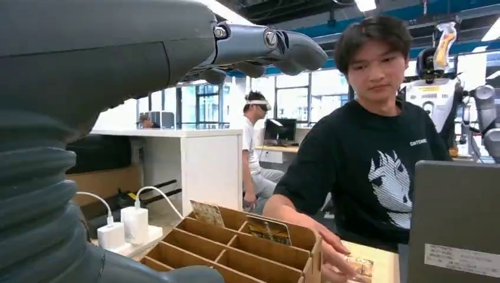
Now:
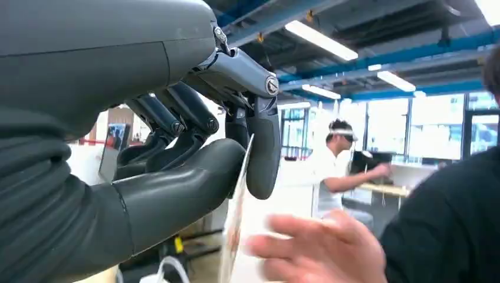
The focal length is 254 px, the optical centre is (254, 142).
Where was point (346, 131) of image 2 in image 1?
[261, 101]
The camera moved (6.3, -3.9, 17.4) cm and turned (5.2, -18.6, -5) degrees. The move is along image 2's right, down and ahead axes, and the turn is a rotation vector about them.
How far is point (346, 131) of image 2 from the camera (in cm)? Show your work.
Match in image 1: (261, 101)
Lens distortion: small
Corrected for the turn = (261, 101) rotated by (-5.2, 18.6, 5) degrees = (350, 127)
Disparity in x = 350 - 346 = 4 px, too small to triangulate
Estimated depth ~ 189.7 cm
